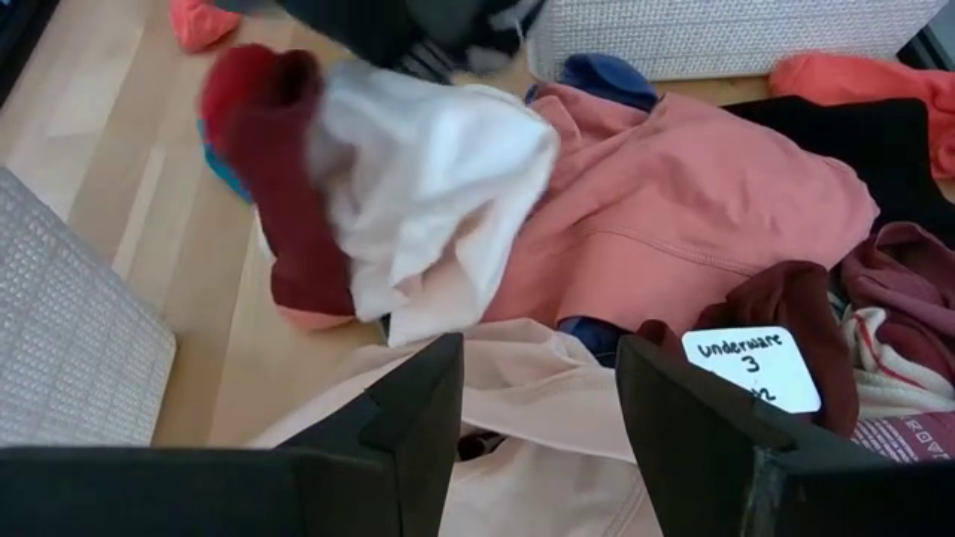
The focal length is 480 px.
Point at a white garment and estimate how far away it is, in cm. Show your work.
Location: (433, 200)
Edges: (385, 314), (449, 87)
Span in the image = √((449 - 385)² + (314 - 87)²) = 236 px
Actual span ≈ 11.1 cm
Depth = focal length × actual span / span in the image = 480 × 11.1 / 236 = 22.6 cm
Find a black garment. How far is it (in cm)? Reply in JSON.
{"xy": [870, 134], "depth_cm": 29.5}
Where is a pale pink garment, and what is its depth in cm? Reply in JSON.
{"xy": [688, 200], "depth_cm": 23.2}
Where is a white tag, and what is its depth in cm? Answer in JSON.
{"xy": [748, 355], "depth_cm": 19.0}
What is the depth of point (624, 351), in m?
0.095
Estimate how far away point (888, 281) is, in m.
0.228
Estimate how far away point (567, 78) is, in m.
0.335
